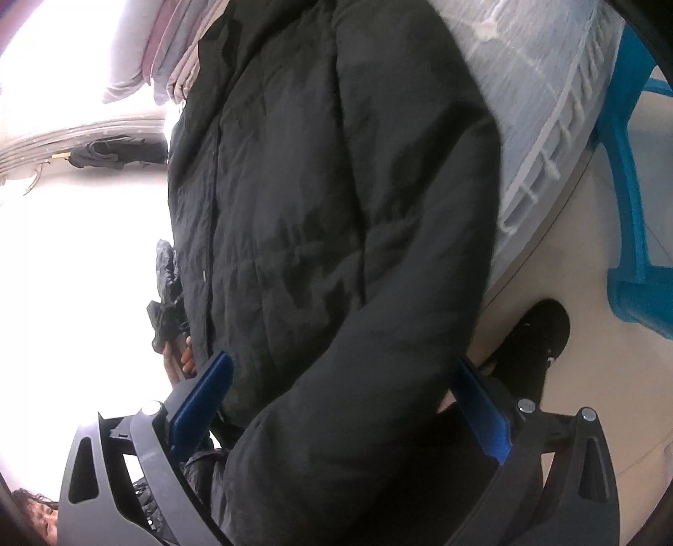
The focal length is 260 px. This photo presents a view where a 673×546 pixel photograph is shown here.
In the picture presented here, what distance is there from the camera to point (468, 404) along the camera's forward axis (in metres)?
0.08

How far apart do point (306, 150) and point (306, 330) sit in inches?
4.57

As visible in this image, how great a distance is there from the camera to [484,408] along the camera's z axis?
0.07m

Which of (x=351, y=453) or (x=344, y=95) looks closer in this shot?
(x=351, y=453)

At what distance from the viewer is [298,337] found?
0.17m

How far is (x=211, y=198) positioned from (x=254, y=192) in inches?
5.18

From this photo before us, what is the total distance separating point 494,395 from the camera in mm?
69

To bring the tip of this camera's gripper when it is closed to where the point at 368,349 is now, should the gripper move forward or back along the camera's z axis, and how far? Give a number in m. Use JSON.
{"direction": "back", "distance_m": 0.039}

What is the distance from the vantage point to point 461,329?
0.08 m

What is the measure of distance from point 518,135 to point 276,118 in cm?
17.8

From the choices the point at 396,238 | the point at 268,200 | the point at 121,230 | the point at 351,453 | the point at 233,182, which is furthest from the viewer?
the point at 121,230

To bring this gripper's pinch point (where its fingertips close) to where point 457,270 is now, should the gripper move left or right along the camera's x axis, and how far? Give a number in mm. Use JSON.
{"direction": "right", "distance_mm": 39}

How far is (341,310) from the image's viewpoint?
0.487 feet

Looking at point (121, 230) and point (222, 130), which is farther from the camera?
point (121, 230)

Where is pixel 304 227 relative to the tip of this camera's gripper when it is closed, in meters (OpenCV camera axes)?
(-0.022, -0.068, 0.023)

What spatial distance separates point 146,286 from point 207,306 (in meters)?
1.21

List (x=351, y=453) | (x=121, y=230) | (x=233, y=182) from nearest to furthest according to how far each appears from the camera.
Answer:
(x=351, y=453) < (x=233, y=182) < (x=121, y=230)

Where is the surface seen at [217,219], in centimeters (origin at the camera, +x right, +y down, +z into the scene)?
(-14.5, -7.3, 28.1)

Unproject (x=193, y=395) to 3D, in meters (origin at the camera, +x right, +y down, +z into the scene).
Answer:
(-0.052, 0.041, 0.075)

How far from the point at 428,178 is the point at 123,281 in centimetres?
154.1

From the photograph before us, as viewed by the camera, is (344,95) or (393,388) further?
(344,95)

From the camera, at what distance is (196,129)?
0.33 m

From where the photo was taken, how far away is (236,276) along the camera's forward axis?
0.741 ft

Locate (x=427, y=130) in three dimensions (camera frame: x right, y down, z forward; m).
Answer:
(0.036, -0.060, 0.088)

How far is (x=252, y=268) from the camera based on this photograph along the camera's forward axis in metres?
0.20

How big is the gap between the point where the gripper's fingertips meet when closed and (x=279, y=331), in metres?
0.07

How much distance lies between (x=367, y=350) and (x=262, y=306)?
0.415ft
